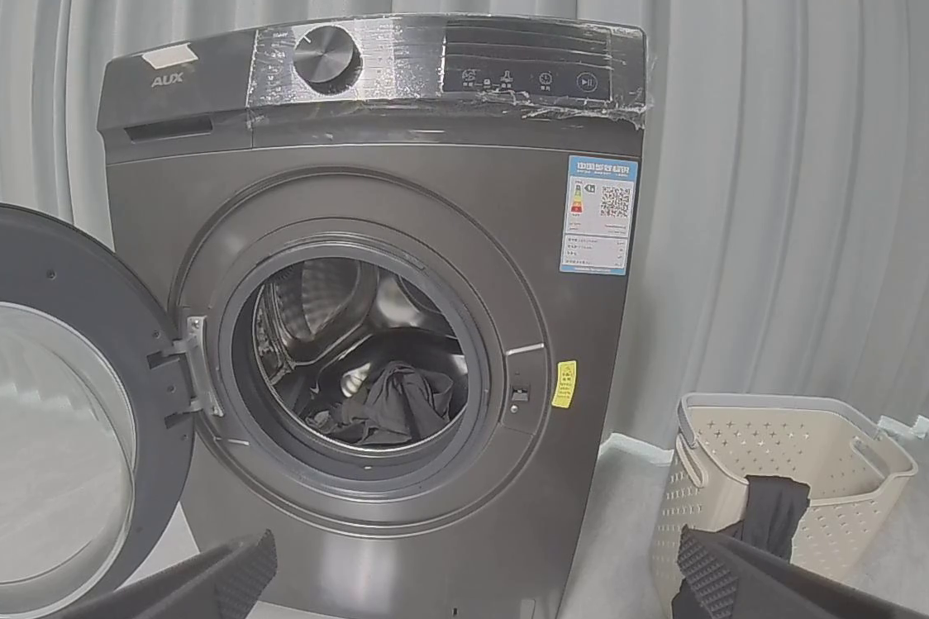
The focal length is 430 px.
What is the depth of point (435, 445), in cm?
56.9
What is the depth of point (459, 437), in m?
0.496
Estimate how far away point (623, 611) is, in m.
0.667
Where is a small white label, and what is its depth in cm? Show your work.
Pixel: (597, 201)
Endpoints: (593, 273), (603, 158)
Span in the image = sqrt((603 - 593)**2 + (273 - 158)**2) = 115 px
Actual span ~ 11.2 cm
Distance = focal length * actual span / span in the image = 430 * 11.2 / 115 = 41.9 cm
